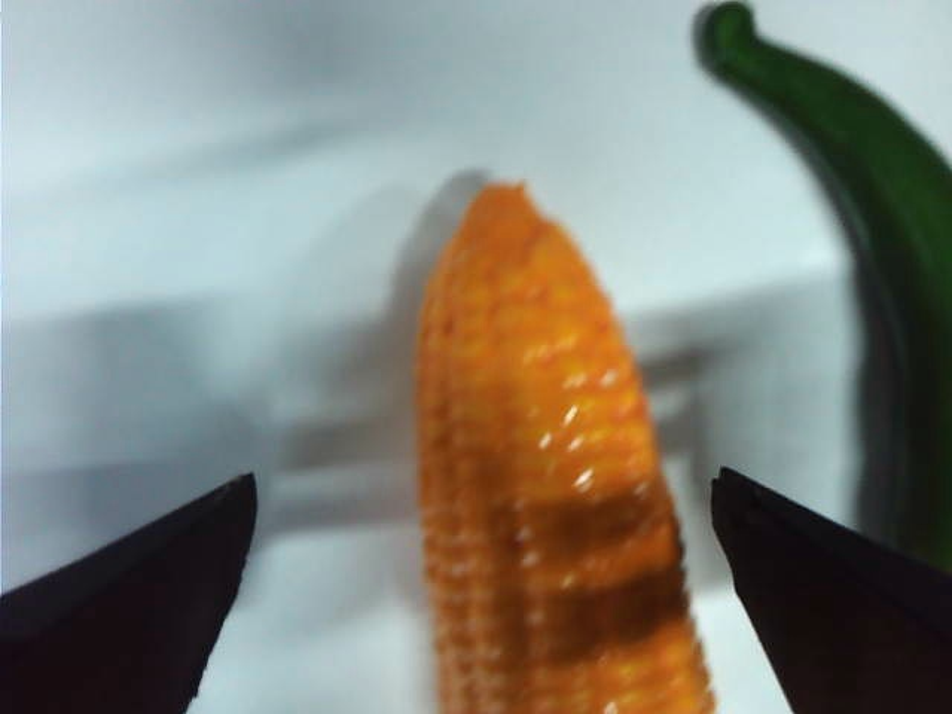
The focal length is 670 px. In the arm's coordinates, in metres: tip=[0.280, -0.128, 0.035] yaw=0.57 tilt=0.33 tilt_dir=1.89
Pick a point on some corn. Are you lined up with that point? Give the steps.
Corn: at (551, 507)
Spot straight below the gripper: (486, 494)
Offset right in the picture ~ 0.009 m
Offset up in the picture ~ 0.004 m
Picture right, in the arm's axes = (cos(yaw), sin(yaw)) = (cos(0.57), sin(0.57)) = (0.842, 0.540)
Picture up, in the arm's axes = (-sin(yaw), cos(yaw)) = (-0.540, 0.842)
Move = offset right * picture right + offset up * picture up = 0.009 * (0.842, 0.540) + 0.004 * (-0.540, 0.842) = (0.005, 0.008) m
Target = tip + move = (0.280, -0.128) + (0.005, 0.008) = (0.285, -0.120) m
Length of the move = sqrt(0.005**2 + 0.008**2) = 0.009 m
Lined up (within 0.02 m)? 0.009 < 0.02, so yes
